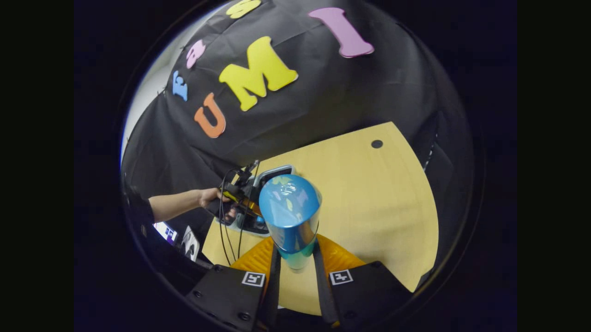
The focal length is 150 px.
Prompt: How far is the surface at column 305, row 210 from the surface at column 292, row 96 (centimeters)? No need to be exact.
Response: 70 centimeters

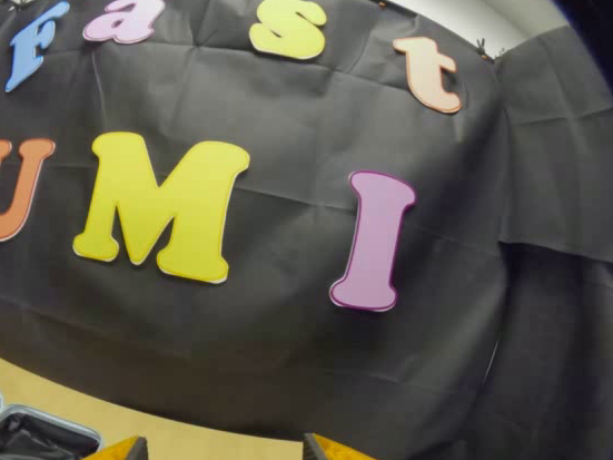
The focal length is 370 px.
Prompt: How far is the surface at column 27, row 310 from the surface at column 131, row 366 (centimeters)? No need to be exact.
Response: 29 centimeters

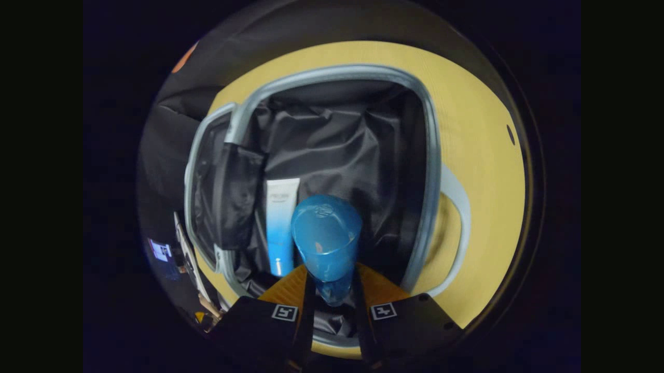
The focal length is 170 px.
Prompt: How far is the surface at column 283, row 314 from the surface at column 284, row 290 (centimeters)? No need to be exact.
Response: 3 centimeters

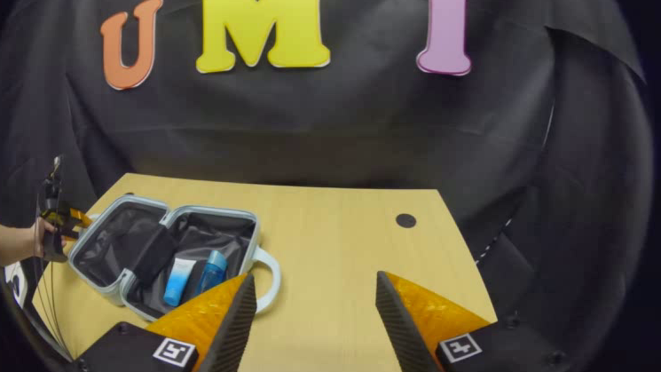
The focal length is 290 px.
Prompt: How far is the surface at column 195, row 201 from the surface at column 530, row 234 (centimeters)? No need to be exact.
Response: 113 centimeters

